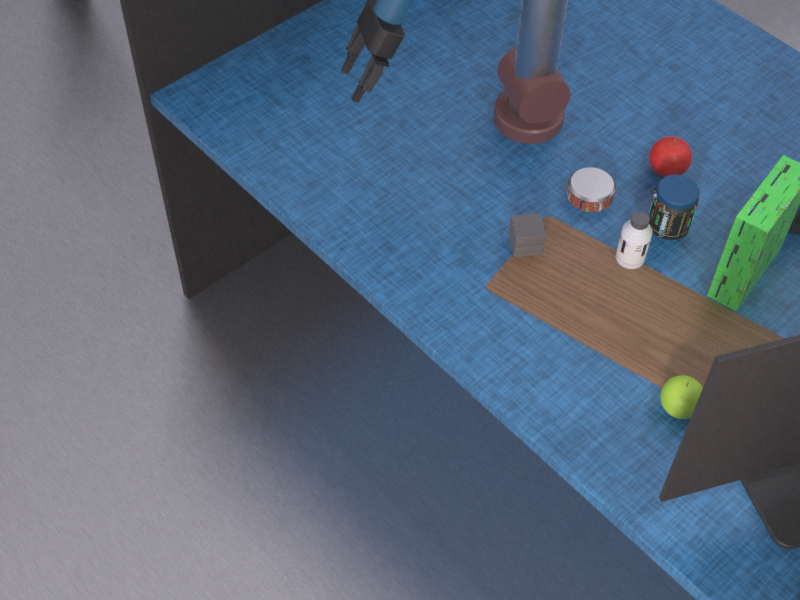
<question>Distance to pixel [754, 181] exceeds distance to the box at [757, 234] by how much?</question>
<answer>Roughly 0.33 meters farther from the camera.</answer>
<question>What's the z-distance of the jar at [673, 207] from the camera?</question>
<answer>2.00 meters, roughly.</answer>
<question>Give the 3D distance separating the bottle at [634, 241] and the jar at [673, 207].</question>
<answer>About 0.10 meters, straight-line.</answer>
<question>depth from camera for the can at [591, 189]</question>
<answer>Maybe 2.09 meters.</answer>
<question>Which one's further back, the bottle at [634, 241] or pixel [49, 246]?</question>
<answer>Pixel [49, 246] is further.</answer>
